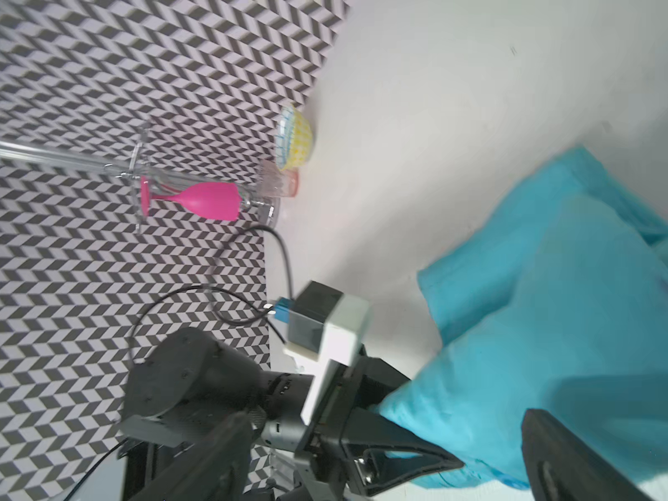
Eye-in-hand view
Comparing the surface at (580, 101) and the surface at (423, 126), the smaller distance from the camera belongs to the surface at (580, 101).
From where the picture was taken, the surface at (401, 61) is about 330 millimetres away.
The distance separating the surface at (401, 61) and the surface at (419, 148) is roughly 109 millimetres.
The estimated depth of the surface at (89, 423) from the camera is 623 millimetres.
